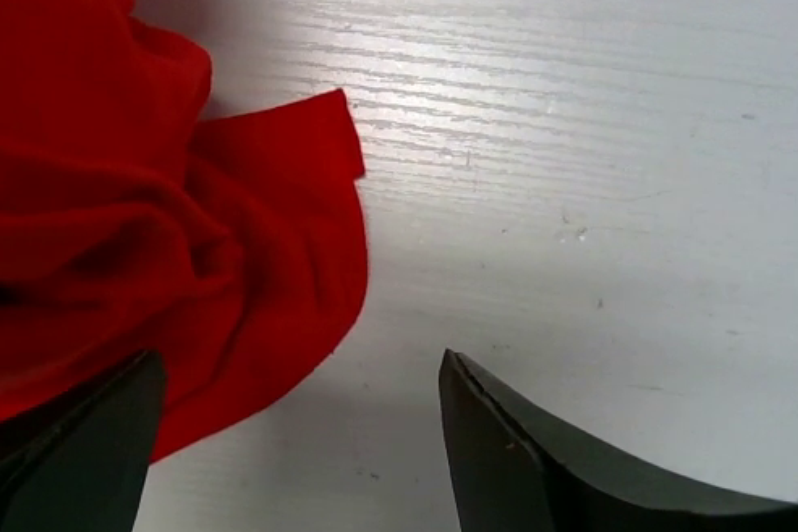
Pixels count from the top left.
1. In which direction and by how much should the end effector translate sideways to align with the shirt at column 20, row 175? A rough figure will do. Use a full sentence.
In the left-right direction, the shirt at column 20, row 175 is displaced from the claw by 4 cm to the left.
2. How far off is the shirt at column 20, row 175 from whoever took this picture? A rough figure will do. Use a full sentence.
The range from the camera to the shirt at column 20, row 175 is 9 cm.
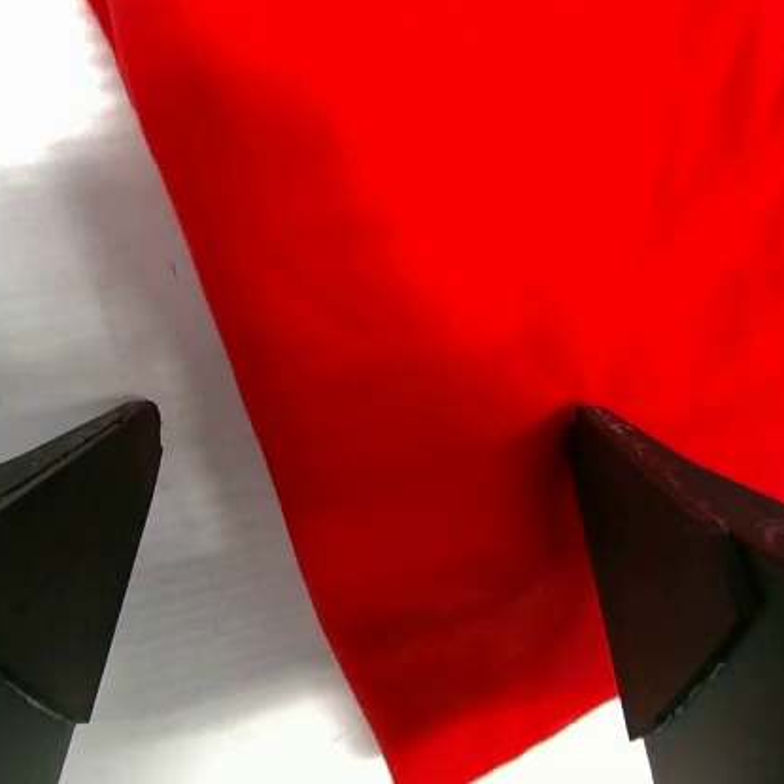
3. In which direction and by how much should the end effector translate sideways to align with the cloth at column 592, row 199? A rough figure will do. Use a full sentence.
In the left-right direction, the cloth at column 592, row 199 is displaced from the claw by 5 cm to the right.
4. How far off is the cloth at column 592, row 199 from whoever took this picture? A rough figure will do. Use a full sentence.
The range from the camera to the cloth at column 592, row 199 is 15 cm.
